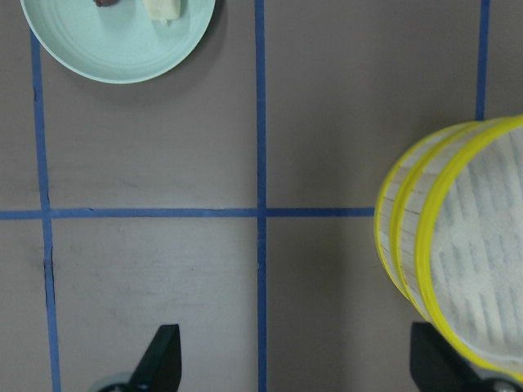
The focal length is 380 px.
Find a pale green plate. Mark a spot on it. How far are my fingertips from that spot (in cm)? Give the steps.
Where the fingertips would meet: pixel (292, 332), depth ≈ 16.0 cm
Pale green plate: pixel (111, 44), depth ≈ 40.2 cm
Ahead = object depth − fingertip depth = 40.2 − 16.0 = 24.2 cm
Right of the fingertips ≈ -17.5 cm
Down from the fingertips ≈ -21.9 cm
Distance = √(ahead² + right² + down²) = √(24.2² + (-17.5)² + (-21.9)²) = 37.0 cm
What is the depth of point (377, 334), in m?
0.441
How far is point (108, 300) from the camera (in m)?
0.434
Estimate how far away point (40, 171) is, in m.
0.419
